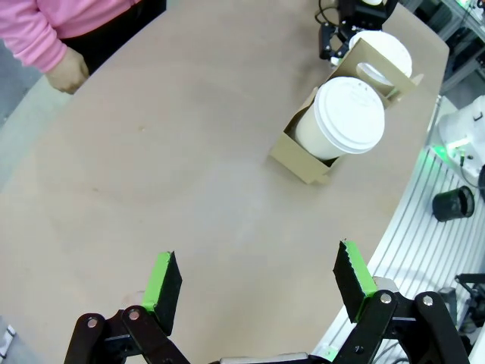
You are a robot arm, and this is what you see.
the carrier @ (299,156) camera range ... 37.4 cm
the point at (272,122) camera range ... 46.3 cm
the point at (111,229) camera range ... 39.8 cm
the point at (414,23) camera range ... 58.7 cm
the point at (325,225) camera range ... 43.4 cm
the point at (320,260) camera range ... 42.1 cm
